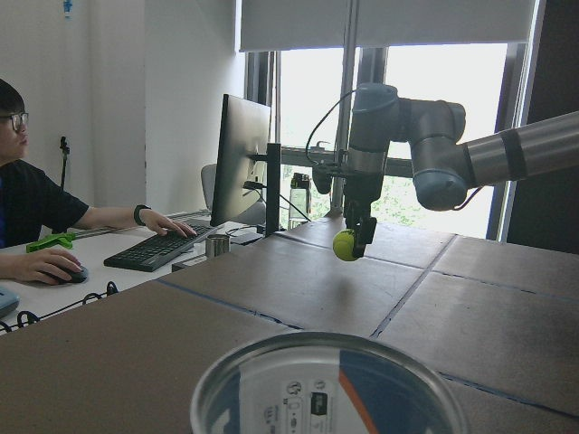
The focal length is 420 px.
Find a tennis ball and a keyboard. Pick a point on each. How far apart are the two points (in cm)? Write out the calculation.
Tennis ball: pixel (342, 244), depth ≈ 83.0 cm
Keyboard: pixel (154, 252), depth ≈ 116.6 cm
Difference across the image ≈ 48.1 cm
Depth difference = 116.6 − 83.0 = 33.6 cm
Straight-line distance = √(difference across the image² + depth difference²) = √(48.1² + 33.6²) = 58.7 cm
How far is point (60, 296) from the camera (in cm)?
89.2
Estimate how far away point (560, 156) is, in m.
0.62
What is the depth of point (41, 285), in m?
0.95
